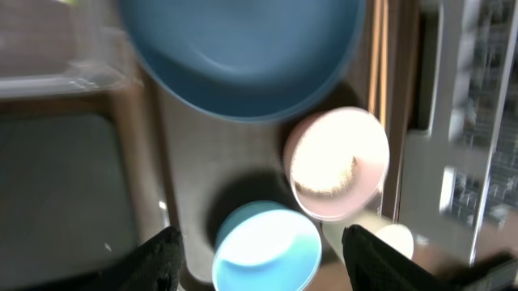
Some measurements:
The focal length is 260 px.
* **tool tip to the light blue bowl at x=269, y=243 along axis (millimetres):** 162
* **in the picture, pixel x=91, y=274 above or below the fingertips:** below
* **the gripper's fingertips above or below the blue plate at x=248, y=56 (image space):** below
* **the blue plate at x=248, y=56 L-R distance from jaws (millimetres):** left 12
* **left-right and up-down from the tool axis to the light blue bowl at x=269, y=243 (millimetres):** right 10 and down 173
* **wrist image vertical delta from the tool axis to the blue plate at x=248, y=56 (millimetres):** up 37
